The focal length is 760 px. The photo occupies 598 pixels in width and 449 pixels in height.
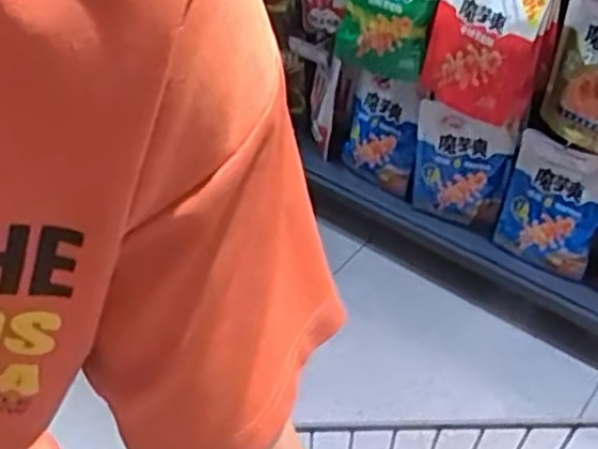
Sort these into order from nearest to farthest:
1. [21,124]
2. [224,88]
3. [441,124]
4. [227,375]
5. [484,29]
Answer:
[21,124] → [224,88] → [227,375] → [484,29] → [441,124]

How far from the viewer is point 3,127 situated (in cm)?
20.4

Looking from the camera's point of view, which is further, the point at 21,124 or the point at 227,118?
the point at 227,118

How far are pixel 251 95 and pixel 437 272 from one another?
4.508 ft

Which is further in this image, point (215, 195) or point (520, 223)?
point (520, 223)

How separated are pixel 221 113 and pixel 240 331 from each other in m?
0.094

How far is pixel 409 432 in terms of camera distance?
61.9 centimetres

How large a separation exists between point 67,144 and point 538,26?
1198mm

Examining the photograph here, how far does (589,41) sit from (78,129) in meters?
1.188

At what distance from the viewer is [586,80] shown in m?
1.266

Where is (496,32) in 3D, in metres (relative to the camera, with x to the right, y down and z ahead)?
(0.350, -0.341, 1.318)

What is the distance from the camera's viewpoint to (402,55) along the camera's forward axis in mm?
1477

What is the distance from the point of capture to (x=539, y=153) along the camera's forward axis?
4.499 ft

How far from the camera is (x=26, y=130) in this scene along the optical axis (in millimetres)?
205

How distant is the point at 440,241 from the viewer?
5.095 ft

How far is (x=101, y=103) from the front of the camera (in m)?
0.205

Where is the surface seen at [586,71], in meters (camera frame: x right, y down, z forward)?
(0.494, -0.263, 1.262)

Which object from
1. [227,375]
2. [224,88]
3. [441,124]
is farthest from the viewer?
[441,124]

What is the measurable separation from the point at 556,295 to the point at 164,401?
4.099 ft

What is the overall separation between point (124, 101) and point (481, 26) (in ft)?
4.023

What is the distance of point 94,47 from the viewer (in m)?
0.199

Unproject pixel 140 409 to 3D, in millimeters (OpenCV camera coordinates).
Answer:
(-62, 73, 306)

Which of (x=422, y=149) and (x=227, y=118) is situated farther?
(x=422, y=149)
